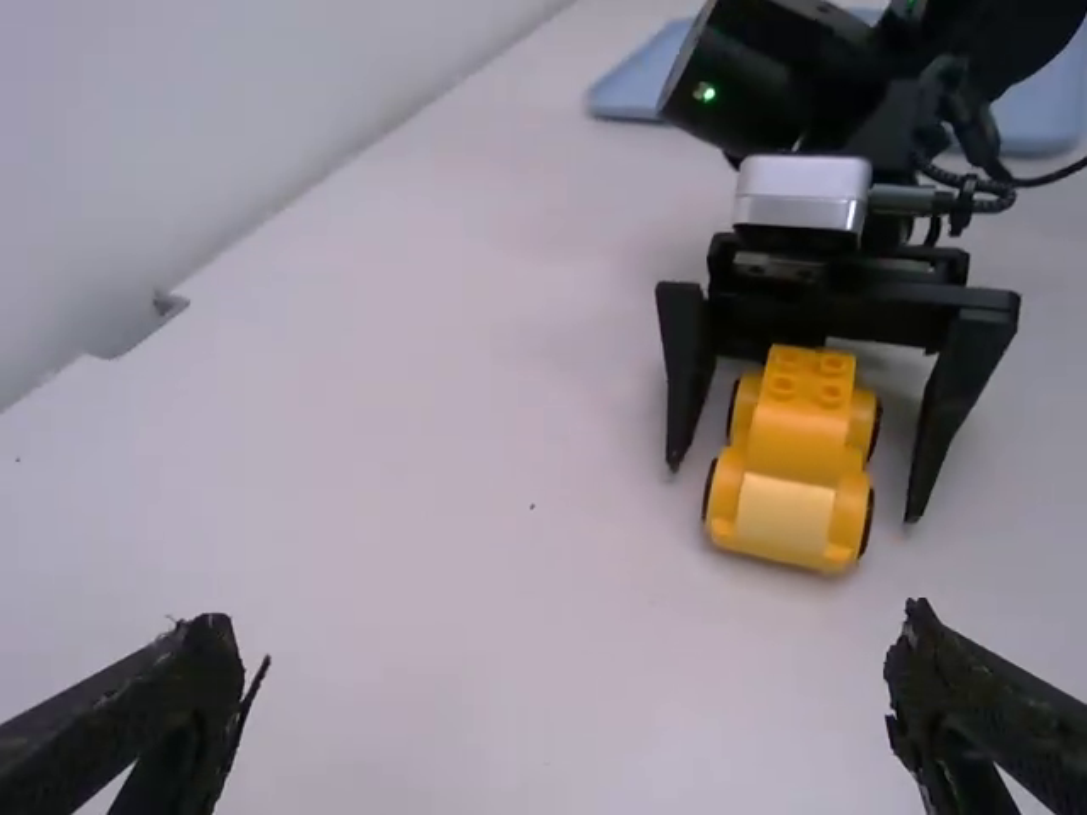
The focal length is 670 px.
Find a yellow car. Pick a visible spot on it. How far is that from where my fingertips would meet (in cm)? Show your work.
Where the fingertips would meet: pixel (561, 654), depth: about 9.5 cm
Yellow car: pixel (790, 460), depth: about 23.7 cm
Forward = object depth - fingertip depth = 23.7 - 9.5 = 14.2 cm
Right of the fingertips: about 8.3 cm
Down from the fingertips: about -1.8 cm
Distance = sqrt(forward^2 + right^2 + down^2) = sqrt(14.2^2 + 8.3^2 + (-1.8)^2) = 16.5 cm
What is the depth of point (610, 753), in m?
0.217
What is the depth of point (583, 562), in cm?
26.9
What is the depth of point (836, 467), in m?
0.234
